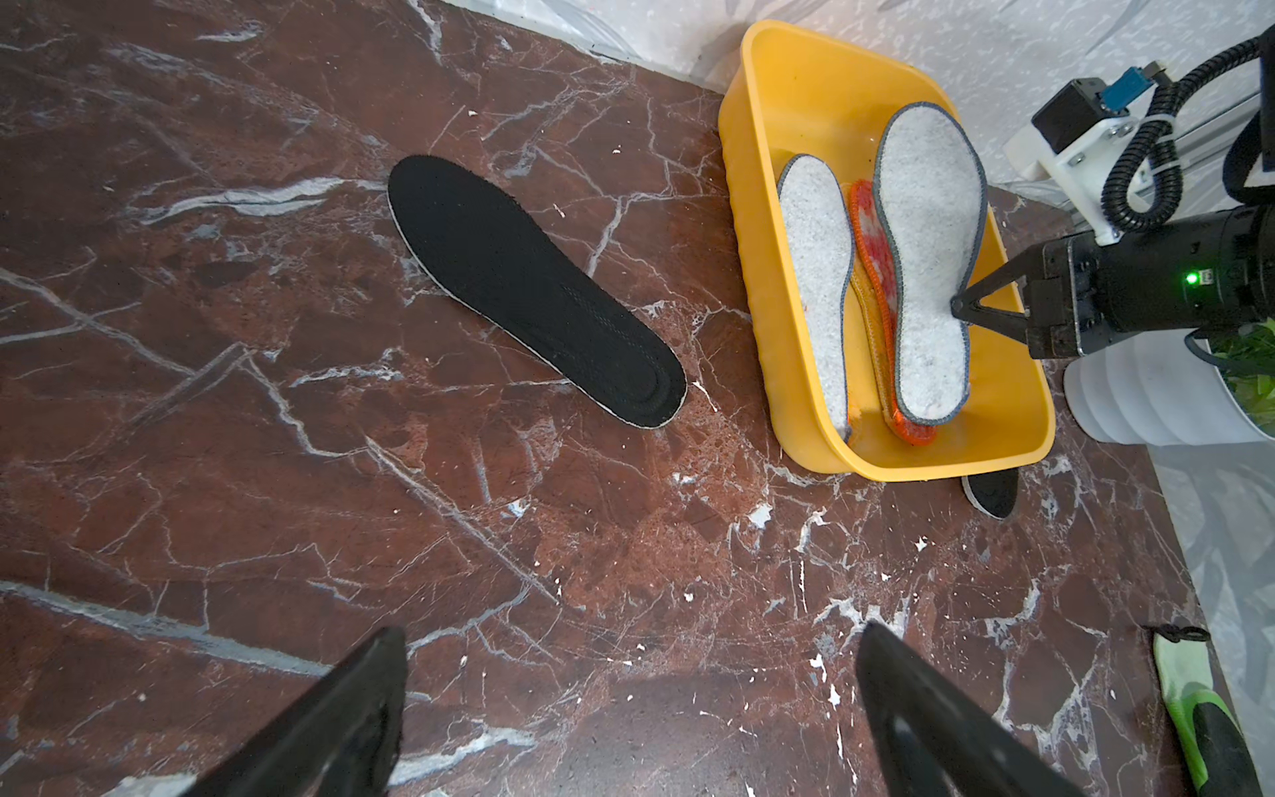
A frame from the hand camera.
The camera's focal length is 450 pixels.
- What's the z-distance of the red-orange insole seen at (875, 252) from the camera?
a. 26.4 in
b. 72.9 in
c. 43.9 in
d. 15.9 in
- d.
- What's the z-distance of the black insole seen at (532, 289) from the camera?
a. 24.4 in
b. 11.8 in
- b.
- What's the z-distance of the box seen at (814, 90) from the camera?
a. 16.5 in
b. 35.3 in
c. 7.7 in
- a.
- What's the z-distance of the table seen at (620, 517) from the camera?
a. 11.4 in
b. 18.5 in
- a.
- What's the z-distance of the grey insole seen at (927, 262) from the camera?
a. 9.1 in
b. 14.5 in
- b.
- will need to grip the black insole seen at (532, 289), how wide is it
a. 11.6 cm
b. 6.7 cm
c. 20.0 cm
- b.
